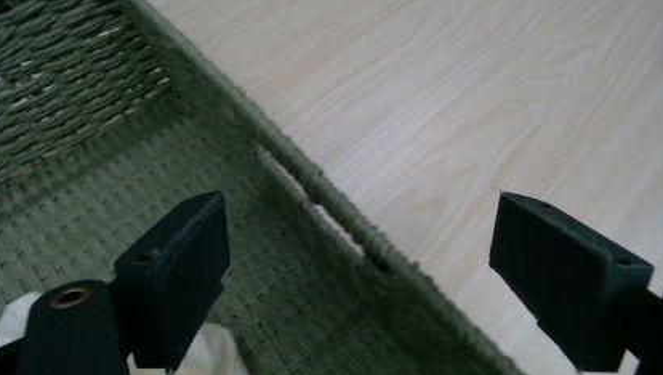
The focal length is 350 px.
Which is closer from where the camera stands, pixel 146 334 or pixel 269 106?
pixel 146 334

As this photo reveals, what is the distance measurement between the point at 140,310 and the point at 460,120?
0.276 metres

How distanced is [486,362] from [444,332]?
15 millimetres

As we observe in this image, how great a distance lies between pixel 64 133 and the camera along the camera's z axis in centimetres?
25.8

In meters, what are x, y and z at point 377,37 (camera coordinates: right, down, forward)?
(0.044, -0.144, 0.334)

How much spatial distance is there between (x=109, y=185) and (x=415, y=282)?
242mm

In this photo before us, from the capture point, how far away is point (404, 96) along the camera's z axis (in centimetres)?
29.9

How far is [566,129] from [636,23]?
0.170m

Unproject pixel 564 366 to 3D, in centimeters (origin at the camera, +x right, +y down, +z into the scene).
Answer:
(13.7, 10.5, 20.3)

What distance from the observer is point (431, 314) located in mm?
112

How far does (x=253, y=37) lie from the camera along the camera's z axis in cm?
33.4

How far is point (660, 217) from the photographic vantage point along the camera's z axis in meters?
0.248

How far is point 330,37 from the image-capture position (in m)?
0.334

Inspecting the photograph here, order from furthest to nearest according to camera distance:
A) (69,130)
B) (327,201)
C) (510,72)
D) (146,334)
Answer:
(510,72)
(69,130)
(327,201)
(146,334)

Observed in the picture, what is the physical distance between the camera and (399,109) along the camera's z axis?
29.3cm

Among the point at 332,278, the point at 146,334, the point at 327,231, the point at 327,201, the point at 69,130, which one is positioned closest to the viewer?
the point at 146,334

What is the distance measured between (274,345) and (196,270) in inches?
5.85

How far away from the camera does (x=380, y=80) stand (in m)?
0.307

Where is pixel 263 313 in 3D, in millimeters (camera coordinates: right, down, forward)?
(-42, 78, 213)

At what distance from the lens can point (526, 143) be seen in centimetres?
27.7

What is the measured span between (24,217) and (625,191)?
17.23 inches

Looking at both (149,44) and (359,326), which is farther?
(149,44)

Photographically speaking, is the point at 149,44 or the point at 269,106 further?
the point at 269,106
